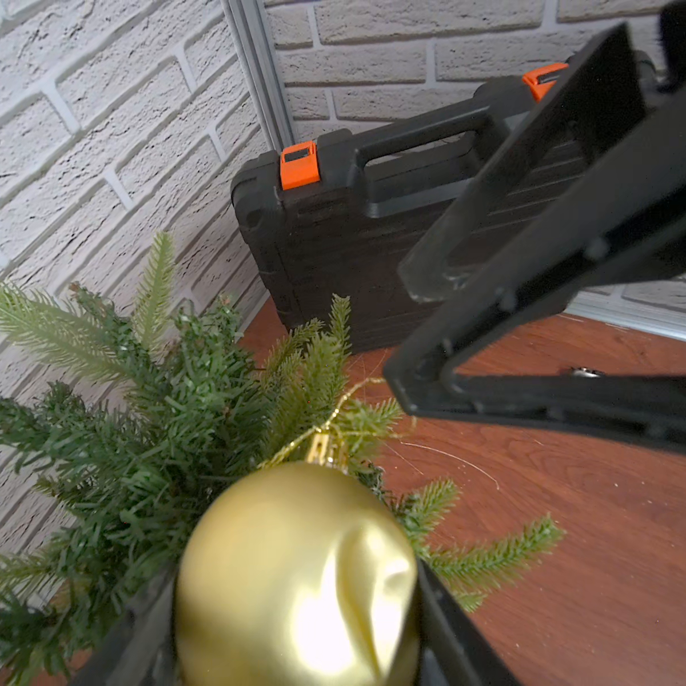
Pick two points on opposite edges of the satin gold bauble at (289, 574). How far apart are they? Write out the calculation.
Physical size ≈ 4.8 cm
Edge pixels: (178, 574), (416, 574)
Apparent size = 416 − 178 = 238 px
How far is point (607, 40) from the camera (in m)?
0.104
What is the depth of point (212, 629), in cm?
7.1
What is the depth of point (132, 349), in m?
0.182
